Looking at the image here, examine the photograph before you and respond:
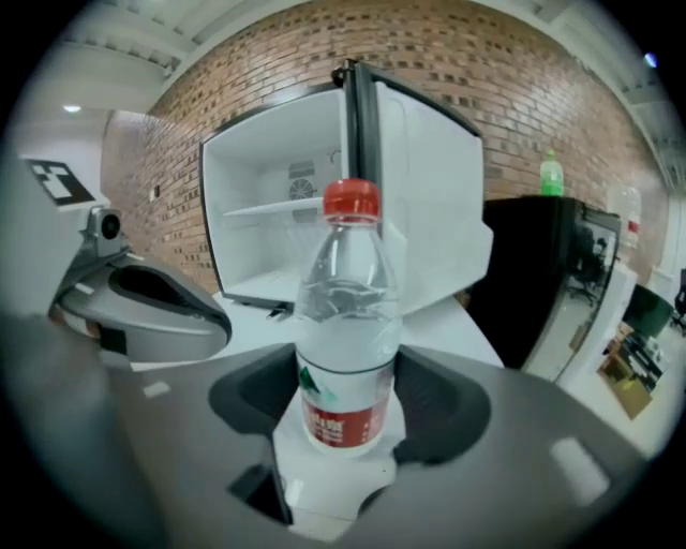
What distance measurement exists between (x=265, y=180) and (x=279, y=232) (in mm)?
186

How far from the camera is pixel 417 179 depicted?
245mm

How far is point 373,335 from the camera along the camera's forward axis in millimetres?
68

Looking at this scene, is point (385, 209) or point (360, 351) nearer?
point (360, 351)

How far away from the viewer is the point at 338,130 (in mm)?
316

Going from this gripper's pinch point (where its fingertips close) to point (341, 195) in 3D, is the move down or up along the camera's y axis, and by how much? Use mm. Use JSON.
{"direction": "up", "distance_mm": 89}

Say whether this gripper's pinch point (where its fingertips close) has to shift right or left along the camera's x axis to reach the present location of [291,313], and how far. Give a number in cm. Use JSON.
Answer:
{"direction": "left", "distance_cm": 12.9}

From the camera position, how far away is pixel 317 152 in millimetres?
422

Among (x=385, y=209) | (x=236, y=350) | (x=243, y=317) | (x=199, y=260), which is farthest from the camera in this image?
(x=199, y=260)

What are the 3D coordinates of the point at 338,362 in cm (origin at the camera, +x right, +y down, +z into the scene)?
(-0.3, 4.2, 6.6)

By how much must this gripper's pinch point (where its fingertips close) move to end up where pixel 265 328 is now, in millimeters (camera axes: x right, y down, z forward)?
(-175, 83, 228)

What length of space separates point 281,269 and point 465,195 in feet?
1.913

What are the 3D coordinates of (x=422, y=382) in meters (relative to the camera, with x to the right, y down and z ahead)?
(0.036, 0.052, 0.061)

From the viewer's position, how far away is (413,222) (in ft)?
0.865

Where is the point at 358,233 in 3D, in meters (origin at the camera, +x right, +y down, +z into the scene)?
(0.007, -0.017, 0.077)

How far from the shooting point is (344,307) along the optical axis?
67mm

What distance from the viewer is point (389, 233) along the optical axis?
0.741ft

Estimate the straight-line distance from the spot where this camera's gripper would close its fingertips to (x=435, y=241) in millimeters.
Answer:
290

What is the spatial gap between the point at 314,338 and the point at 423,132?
0.359 metres

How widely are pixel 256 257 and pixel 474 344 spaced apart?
0.633 m

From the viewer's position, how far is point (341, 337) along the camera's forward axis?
0.218 feet

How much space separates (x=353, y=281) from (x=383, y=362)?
0.141 ft

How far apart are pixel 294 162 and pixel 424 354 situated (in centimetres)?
57.0

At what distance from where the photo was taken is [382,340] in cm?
6.9

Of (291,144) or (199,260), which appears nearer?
(291,144)

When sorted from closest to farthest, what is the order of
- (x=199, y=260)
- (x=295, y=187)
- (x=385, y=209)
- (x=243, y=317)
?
1. (x=385, y=209)
2. (x=243, y=317)
3. (x=295, y=187)
4. (x=199, y=260)

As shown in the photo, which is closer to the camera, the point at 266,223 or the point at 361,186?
the point at 361,186
